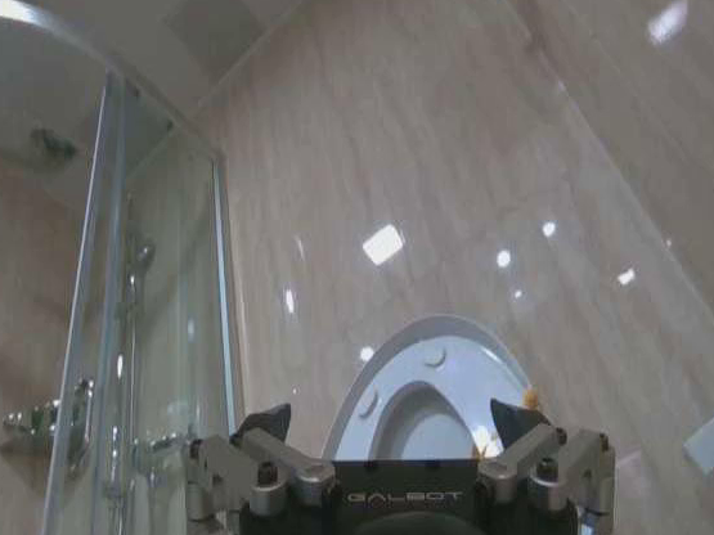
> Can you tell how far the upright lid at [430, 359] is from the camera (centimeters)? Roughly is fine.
64cm.
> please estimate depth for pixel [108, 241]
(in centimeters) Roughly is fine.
110cm.
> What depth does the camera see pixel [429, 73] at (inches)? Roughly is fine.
50in.
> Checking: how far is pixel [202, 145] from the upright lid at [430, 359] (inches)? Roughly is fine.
50in.
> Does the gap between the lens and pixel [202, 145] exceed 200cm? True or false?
False.
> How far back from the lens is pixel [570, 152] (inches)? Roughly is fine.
36in.
